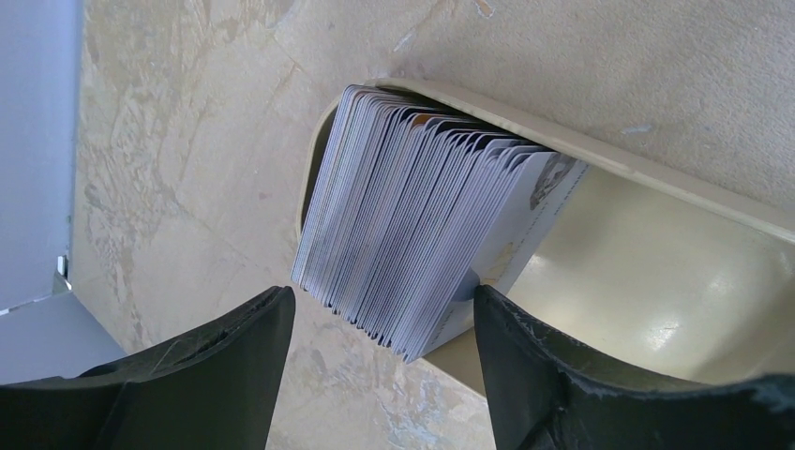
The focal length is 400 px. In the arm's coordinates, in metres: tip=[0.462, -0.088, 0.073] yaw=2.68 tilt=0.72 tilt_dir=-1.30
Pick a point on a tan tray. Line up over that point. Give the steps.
Tan tray: pixel (658, 276)
Going straight down, the gripper lands at: (382, 297)
Gap right in the picture ≈ 0.087 m
Gap up in the picture ≈ 0.007 m
Picture right, in the arm's axes = (cos(yaw), sin(yaw)) = (cos(2.68), sin(2.68)) = (-0.895, 0.445)
Picture up, in the arm's axes = (-sin(yaw), cos(yaw)) = (-0.445, -0.895)
Move = gap right × picture right + gap up × picture up = 0.087 × (-0.895, 0.445) + 0.007 × (-0.445, -0.895) = (-0.081, 0.032) m
New position = tip + move = (0.462, -0.088) + (-0.081, 0.032) = (0.381, -0.056) m
Distance to move = √((-0.081)² + 0.032²) = 0.087 m
Already lined up (within 0.02 m)? 0.087 ≥ 0.02, so no
